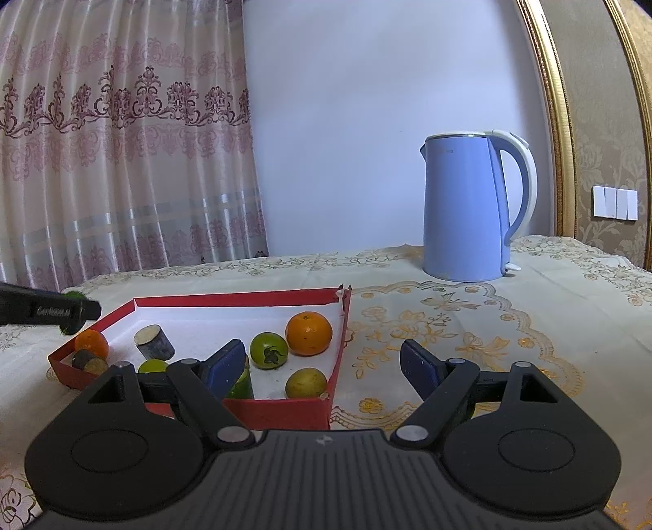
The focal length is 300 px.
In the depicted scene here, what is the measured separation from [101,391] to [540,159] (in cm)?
109.4

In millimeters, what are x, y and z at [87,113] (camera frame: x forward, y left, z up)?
(701, 817, 549)

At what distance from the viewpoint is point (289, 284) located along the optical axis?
0.508 meters

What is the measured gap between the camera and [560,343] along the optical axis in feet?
0.765

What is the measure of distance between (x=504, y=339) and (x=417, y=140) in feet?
2.942

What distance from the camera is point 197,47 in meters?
1.027

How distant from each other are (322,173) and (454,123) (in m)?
0.560

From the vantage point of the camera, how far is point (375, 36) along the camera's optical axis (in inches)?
35.23

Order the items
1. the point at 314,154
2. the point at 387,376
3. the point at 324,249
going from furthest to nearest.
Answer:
the point at 324,249 → the point at 314,154 → the point at 387,376

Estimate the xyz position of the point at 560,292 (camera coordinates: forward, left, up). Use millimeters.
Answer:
(335, -334, -29)

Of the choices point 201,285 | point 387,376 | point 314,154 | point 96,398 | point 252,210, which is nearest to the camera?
point 96,398

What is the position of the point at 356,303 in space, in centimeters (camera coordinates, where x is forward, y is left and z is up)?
(40.7, -4.4, -4.1)

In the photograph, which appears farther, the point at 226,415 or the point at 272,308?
the point at 272,308

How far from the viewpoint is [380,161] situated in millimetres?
1068

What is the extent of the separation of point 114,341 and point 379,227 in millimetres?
990

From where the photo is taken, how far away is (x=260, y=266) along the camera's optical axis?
63.1cm

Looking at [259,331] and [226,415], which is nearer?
[226,415]

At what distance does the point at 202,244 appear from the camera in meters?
1.212

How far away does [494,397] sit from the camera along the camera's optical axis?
0.082 m

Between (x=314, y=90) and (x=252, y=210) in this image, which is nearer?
(x=314, y=90)

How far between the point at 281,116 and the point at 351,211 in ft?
1.749

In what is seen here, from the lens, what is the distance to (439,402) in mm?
67

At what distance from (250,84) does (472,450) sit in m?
1.555
